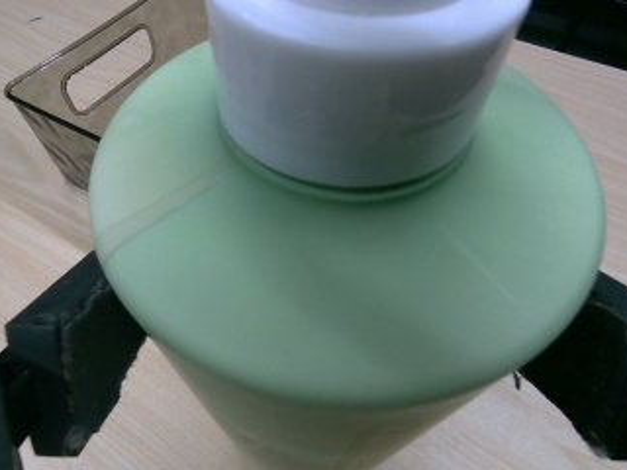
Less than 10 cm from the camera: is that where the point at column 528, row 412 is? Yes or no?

no

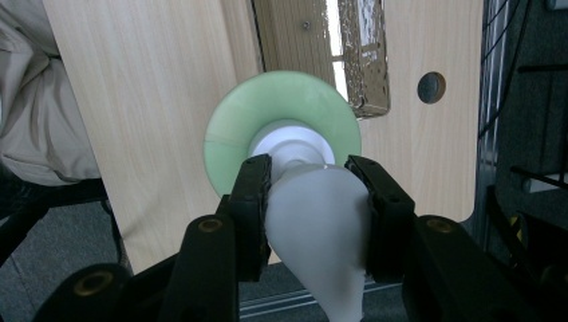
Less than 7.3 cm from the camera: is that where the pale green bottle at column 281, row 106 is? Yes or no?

no

